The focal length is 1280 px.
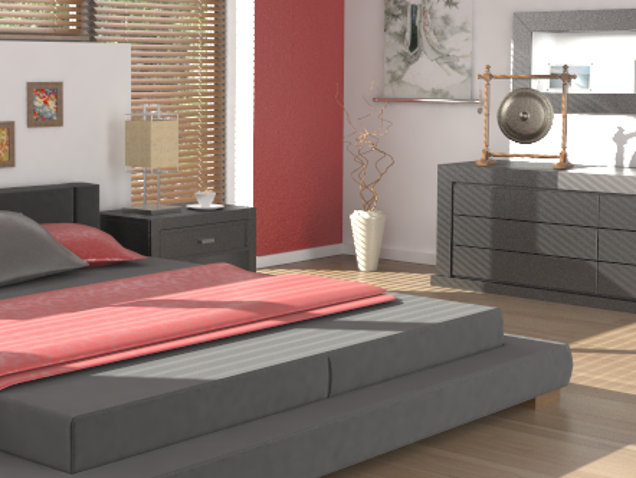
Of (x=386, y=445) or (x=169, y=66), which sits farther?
(x=169, y=66)

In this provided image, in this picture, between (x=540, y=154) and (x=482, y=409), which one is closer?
(x=482, y=409)

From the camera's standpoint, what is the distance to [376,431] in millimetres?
3456

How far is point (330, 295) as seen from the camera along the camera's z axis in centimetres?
415

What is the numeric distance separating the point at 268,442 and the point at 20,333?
79 cm

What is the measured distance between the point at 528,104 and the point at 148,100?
189cm

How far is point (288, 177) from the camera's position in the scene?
7.11 m

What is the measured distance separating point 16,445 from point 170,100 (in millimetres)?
3844

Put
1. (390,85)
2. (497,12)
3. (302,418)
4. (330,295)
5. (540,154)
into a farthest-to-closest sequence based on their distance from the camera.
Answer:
(390,85), (497,12), (540,154), (330,295), (302,418)

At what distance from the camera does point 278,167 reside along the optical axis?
23.1ft

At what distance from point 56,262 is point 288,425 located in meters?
1.67

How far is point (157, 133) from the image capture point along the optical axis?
5716mm

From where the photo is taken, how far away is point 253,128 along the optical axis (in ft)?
22.5

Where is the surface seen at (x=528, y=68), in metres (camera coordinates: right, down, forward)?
(1.08, -0.88, 6.68)

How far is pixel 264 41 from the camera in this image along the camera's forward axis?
22.5ft

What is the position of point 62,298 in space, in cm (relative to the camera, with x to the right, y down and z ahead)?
(-82, 19, 406)

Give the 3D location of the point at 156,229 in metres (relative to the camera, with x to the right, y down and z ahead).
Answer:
(-0.71, -0.04, 5.56)

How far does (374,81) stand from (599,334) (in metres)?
2.44

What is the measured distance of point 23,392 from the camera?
3.02 metres

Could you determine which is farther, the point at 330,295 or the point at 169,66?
the point at 169,66

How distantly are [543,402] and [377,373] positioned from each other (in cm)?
76

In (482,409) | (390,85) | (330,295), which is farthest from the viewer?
(390,85)

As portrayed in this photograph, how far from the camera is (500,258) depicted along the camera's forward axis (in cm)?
627
